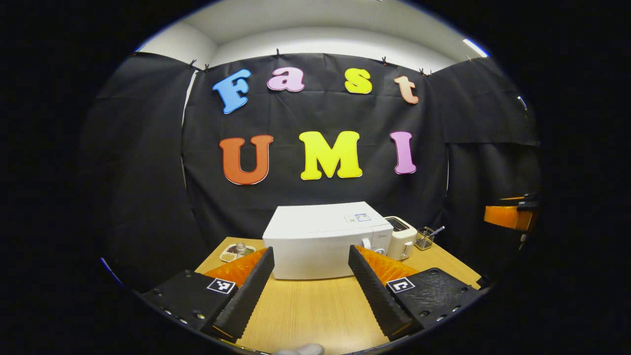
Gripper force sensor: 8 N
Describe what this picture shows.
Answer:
A fisheye view shows a gripper's two jaws over a wooden table with a white microwave and a few small items, in front of a black curtain decorated with colourful letters.
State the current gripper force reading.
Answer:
8 N
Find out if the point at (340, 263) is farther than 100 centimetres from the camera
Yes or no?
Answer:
No.
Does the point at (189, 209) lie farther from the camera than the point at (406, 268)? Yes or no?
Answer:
Yes.
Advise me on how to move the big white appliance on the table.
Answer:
Support it from underneath on both sides and keep it level, since it is too bulky to pinch with a small gripper.
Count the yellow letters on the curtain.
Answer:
There are two yellow letters.
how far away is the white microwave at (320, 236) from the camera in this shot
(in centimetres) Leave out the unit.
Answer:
40.0
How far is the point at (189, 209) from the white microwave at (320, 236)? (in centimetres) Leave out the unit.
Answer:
80.3
